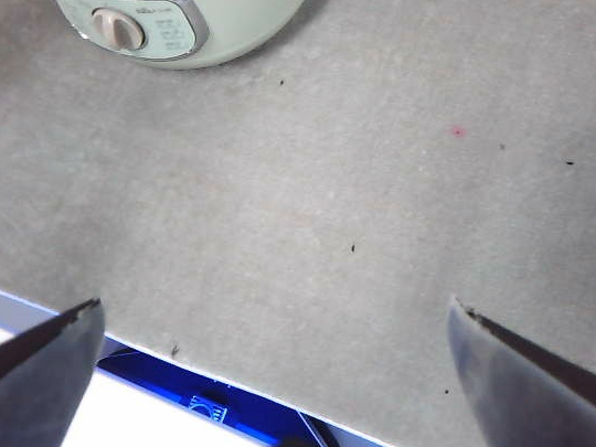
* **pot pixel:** (179, 10)
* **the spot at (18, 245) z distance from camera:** 16.8 inches
